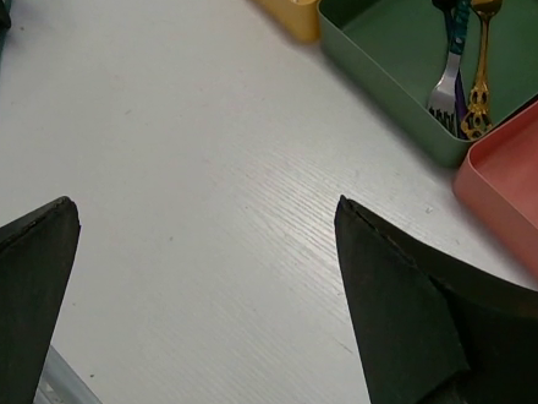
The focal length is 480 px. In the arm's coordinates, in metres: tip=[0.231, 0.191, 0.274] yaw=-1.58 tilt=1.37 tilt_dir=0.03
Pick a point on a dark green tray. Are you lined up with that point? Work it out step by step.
Dark green tray: at (382, 26)
Where the gripper would land if it went straight down: (286, 325)
Gap right in the image ≈ 0.110 m
Gap up in the image ≈ 0.275 m
Image right, in the arm's axes = (cos(yaw), sin(yaw)) = (cos(-1.58), sin(-1.58)) = (-0.009, -1.000)
Image up, in the arm's axes = (-sin(yaw), cos(yaw)) = (1.000, -0.009)
Move = gap right × image right + gap up × image up = 0.110 × (-0.009, -1.000) + 0.275 × (1.000, -0.009) = (0.274, -0.112) m
Target = tip + move = (0.231, 0.191) + (0.274, -0.112) = (0.505, 0.079) m
Distance to move = √(0.274² + (-0.112)²) = 0.296 m
Lined up (within 0.02 m)? 0.296 ≥ 0.02, so no
